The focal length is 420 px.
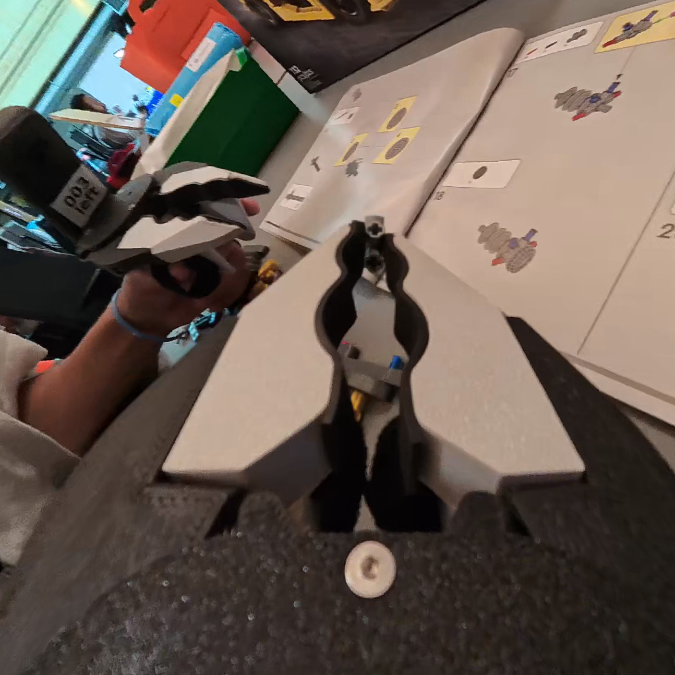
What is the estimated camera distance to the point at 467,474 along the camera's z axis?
2.66 inches

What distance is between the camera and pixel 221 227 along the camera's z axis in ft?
0.81

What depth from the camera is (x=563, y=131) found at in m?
0.19

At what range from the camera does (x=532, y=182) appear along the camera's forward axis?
19.5 centimetres

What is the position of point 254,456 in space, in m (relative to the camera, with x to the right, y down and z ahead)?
(-0.012, 0.018, 0.071)

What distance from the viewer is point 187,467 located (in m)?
0.07

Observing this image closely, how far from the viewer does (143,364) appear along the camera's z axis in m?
0.43

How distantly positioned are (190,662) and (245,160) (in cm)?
59.6

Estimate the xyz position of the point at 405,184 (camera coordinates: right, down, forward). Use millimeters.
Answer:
(46, -103, 263)

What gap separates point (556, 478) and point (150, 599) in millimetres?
55

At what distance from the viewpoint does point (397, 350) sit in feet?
0.75

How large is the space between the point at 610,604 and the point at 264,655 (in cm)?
3.8

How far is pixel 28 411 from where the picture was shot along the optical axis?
0.44 meters

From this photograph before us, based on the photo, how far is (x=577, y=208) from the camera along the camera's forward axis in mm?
170

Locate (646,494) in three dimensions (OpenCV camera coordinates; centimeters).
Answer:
(4.5, 2.2, 6.0)

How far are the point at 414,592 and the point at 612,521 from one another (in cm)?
3.0
